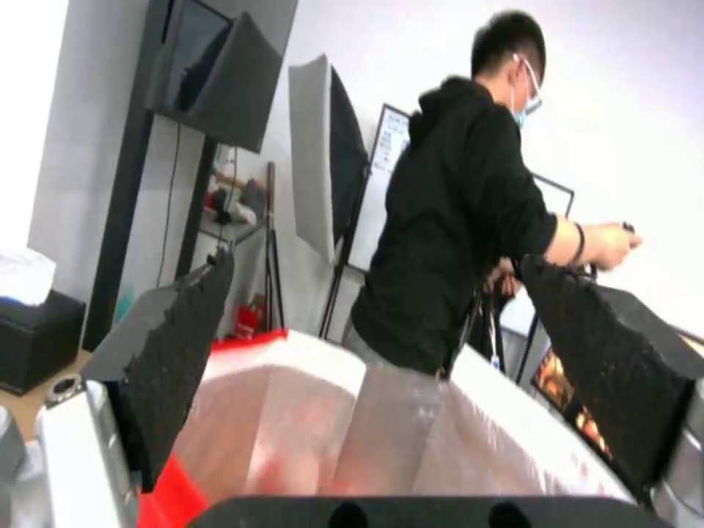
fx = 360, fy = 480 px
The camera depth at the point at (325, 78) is 1.40 meters.
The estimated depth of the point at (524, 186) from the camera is 0.79 meters.
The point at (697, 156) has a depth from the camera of 2.82 meters.
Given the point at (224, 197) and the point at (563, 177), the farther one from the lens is the point at (563, 177).
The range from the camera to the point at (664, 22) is 2.73 meters.
